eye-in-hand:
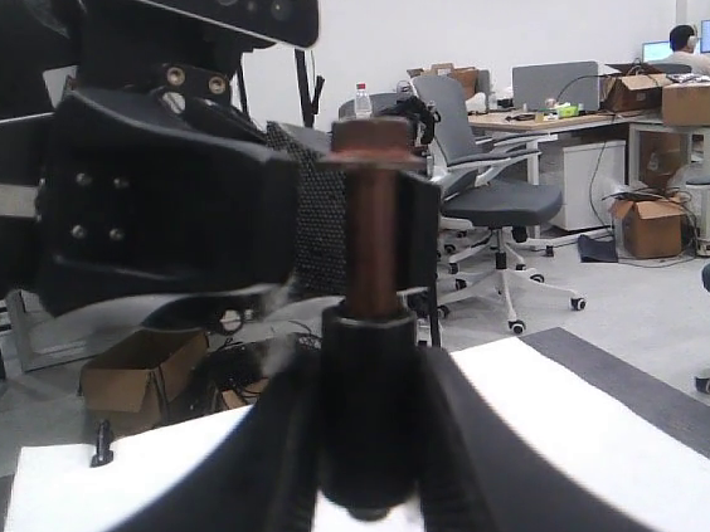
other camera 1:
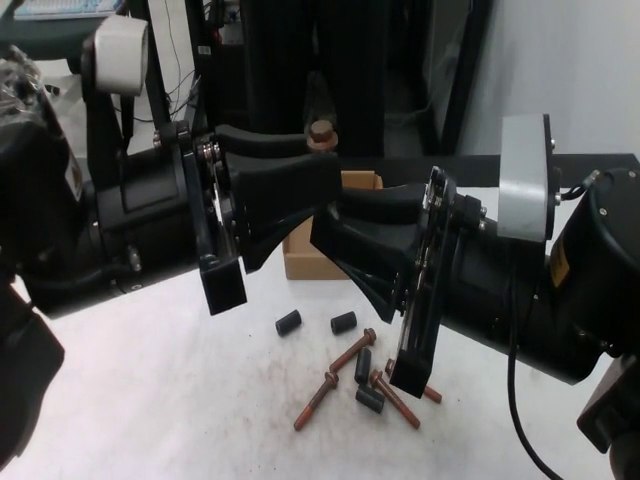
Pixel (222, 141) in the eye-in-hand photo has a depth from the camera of 11.8 cm.
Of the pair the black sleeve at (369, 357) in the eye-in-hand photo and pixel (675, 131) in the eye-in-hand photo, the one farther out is pixel (675, 131) in the eye-in-hand photo.
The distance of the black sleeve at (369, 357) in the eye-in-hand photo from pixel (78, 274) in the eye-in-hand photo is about 7.7 cm.
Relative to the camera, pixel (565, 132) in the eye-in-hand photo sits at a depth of 347.3 cm.
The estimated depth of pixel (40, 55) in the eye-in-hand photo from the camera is 19.6 cm.
